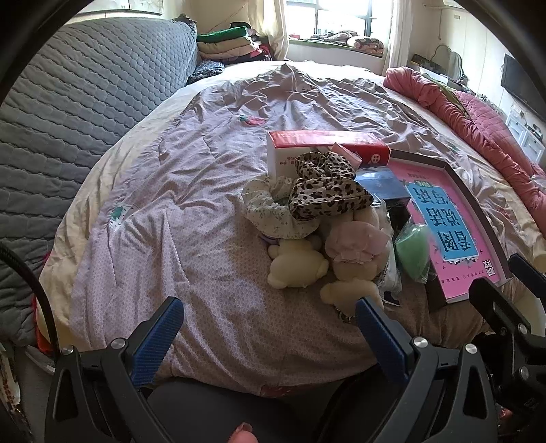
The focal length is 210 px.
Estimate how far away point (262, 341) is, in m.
0.183
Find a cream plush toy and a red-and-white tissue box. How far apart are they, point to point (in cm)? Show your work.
Cream plush toy: pixel (296, 265), depth ≈ 20.0 cm
Red-and-white tissue box: pixel (285, 145), depth ≈ 24.7 cm
Difference across the image ≈ 14.4 cm
Depth difference = 24.7 - 20.0 = 4.7 cm
Straight-line distance = sqrt(difference across the image^2 + depth difference^2) = sqrt(14.4^2 + 4.7^2) = 15.1 cm
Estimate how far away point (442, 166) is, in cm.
34.2
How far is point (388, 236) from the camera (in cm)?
17.0
